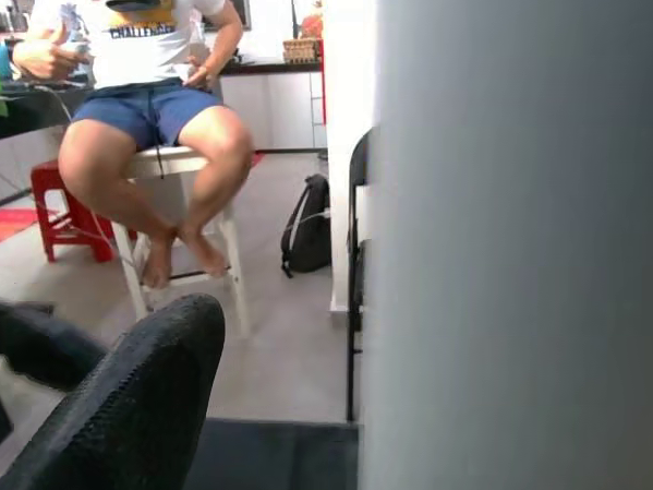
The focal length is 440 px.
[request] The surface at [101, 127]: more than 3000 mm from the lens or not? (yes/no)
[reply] No.
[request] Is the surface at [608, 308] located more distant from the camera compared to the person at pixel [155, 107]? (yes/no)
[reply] No.
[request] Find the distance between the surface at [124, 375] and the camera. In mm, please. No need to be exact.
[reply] Depth: 69 mm.
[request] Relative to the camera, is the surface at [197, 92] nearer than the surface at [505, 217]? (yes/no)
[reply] No.
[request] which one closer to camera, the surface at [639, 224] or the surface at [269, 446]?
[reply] The surface at [639, 224] is closer.
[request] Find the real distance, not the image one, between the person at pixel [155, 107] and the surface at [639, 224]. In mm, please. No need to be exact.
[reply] Roughly 1214 mm in a straight line.
